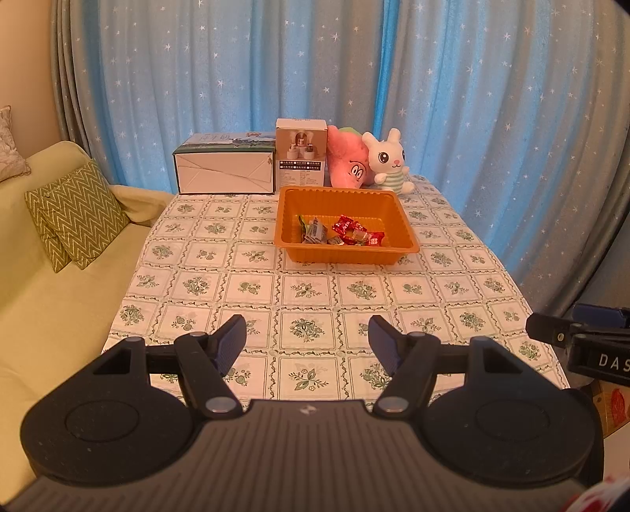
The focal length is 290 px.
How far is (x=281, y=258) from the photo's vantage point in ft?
1.93

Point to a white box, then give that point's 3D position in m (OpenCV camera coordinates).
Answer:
(225, 171), at (-0.219, -0.204, 0.742)

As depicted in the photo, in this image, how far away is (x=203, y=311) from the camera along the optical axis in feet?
1.54

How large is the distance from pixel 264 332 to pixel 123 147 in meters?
1.27

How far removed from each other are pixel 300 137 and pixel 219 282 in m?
0.42

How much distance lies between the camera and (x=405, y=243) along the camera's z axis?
573mm

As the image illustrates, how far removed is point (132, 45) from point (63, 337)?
1.19 metres

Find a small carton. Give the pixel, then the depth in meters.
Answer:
[301, 158], 0.753 meters

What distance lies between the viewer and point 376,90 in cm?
82.4

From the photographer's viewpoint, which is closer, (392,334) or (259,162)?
(392,334)

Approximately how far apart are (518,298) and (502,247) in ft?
2.57

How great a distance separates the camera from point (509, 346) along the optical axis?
41.9cm

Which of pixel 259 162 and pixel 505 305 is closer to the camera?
pixel 505 305

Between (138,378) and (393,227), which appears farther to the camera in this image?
(393,227)

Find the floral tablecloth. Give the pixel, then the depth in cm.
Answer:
[303,292], 52.0 cm

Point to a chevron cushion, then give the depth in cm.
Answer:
(77,215), 94.8 cm

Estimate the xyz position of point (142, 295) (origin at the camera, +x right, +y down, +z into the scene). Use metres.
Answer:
(-0.305, 0.085, 0.478)

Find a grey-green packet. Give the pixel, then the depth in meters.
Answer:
(313, 232), 0.581 meters

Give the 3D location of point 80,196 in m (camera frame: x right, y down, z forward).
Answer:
(-0.969, -0.225, 0.968)

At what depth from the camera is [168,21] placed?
78.7 centimetres

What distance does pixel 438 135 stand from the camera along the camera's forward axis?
92.3 centimetres

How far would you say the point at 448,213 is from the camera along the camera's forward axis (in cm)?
76.5

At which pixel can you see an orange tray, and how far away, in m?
(406, 232), 0.578 m
